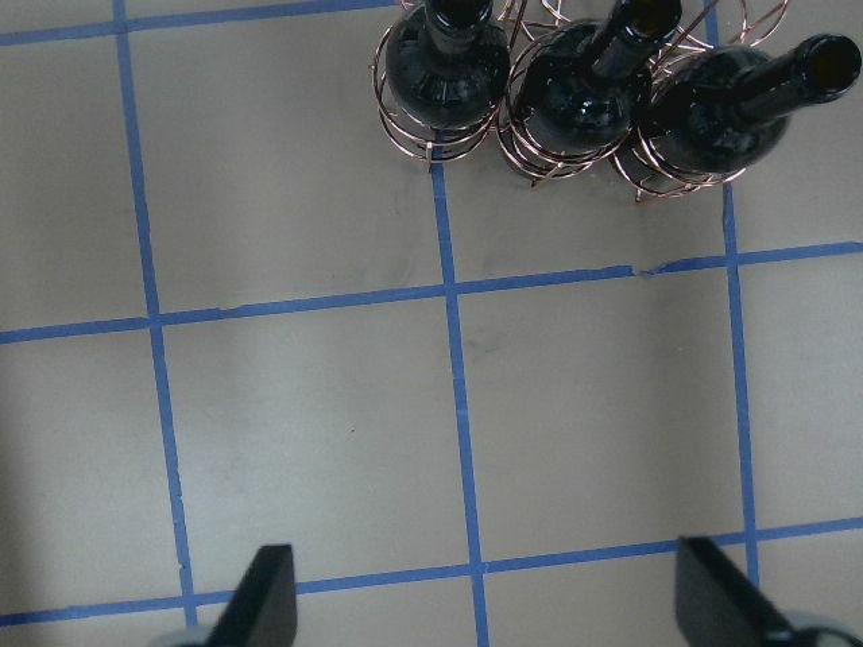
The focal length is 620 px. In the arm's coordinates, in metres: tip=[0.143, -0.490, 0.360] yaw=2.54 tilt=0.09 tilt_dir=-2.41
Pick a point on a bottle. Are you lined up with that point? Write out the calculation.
Bottle: at (448, 57)
Going straight down, the gripper lands at: (441, 391)
Gap right in the image ≈ 0.001 m
Gap up in the image ≈ 0.191 m
Image right, in the arm's axes = (cos(yaw), sin(yaw)) = (cos(2.54), sin(2.54)) = (-0.824, 0.566)
Image up, in the arm's axes = (-sin(yaw), cos(yaw)) = (-0.566, -0.824)
Move = gap right × image right + gap up × image up = 0.001 × (-0.824, 0.566) + 0.191 × (-0.566, -0.824) = (-0.109, -0.157) m
New position = tip + move = (0.143, -0.490) + (-0.109, -0.157) = (0.034, -0.647) m
Distance to move = √((-0.109)² + (-0.157)²) = 0.191 m
Lined up (within 0.02 m)? 0.191 ≥ 0.02, so no
